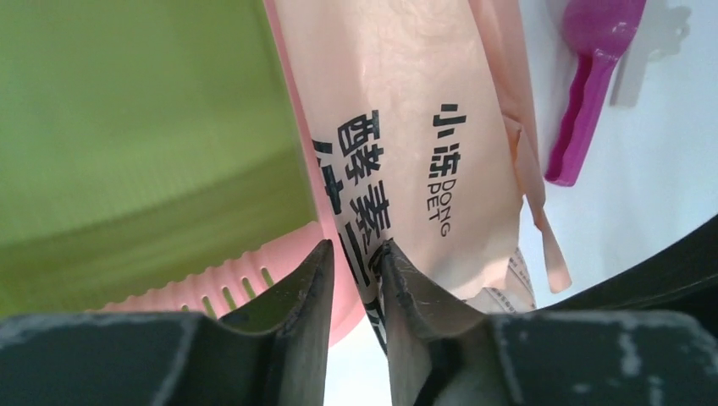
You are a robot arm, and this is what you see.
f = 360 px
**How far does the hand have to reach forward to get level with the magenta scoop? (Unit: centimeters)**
Depth-wise, along the approach, the magenta scoop lies in front of the fingers by 20.1 cm.

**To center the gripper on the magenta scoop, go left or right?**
To center on the magenta scoop, the arm must translate right.

